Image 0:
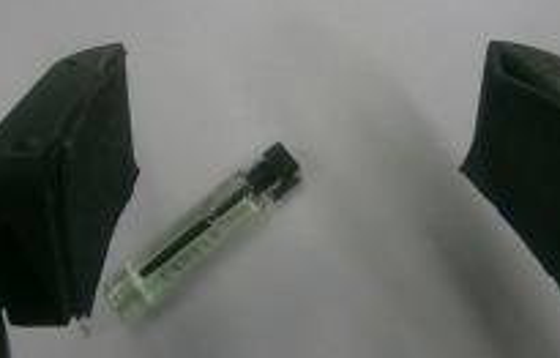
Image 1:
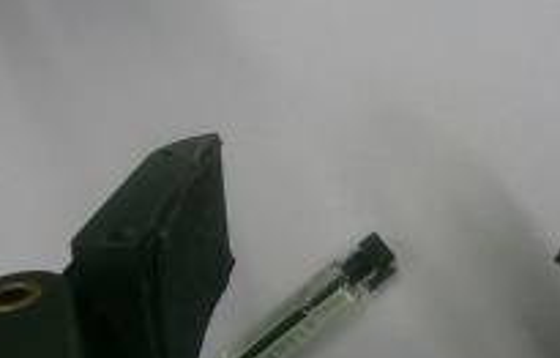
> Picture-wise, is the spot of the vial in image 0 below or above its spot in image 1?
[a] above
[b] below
[a] above
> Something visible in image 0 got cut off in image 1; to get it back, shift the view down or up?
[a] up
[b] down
[b] down
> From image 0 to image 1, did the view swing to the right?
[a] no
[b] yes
[a] no
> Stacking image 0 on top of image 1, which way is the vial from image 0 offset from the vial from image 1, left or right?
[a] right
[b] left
[b] left
